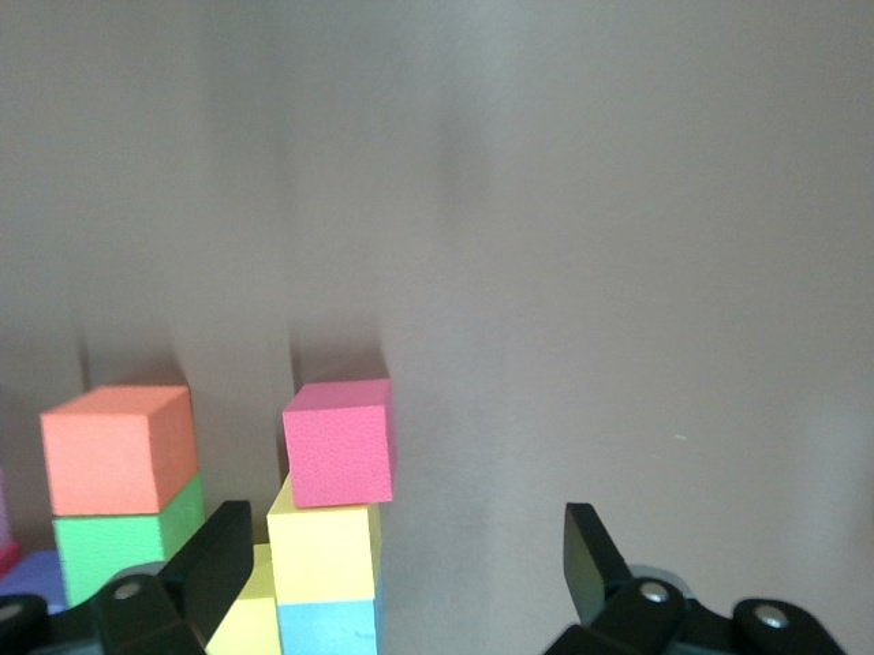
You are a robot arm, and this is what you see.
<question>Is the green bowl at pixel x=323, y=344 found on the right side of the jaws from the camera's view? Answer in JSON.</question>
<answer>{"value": null}</answer>
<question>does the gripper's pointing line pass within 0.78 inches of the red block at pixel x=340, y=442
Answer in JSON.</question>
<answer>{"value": false}</answer>
